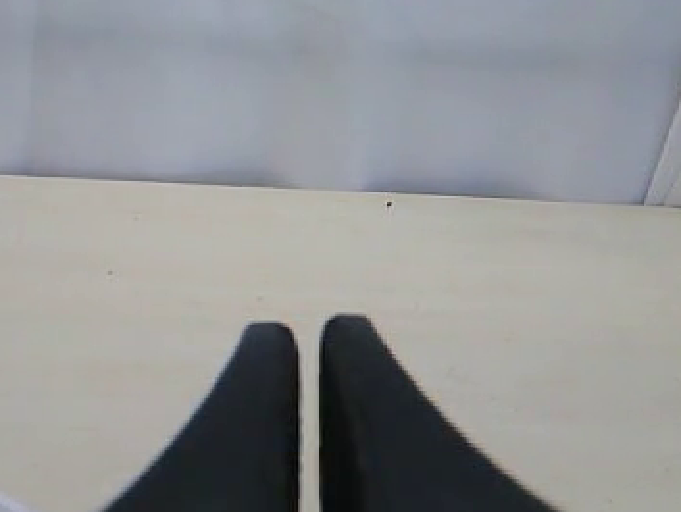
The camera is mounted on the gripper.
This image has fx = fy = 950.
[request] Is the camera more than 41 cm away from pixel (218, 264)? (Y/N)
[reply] Y
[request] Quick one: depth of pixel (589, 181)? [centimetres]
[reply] 75.3 cm
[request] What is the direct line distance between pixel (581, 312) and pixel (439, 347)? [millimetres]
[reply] 108 mm
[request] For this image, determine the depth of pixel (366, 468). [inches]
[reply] 3.3 in
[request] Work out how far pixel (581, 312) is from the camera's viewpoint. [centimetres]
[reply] 59.6 cm
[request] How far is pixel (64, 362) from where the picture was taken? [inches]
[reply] 19.3 in
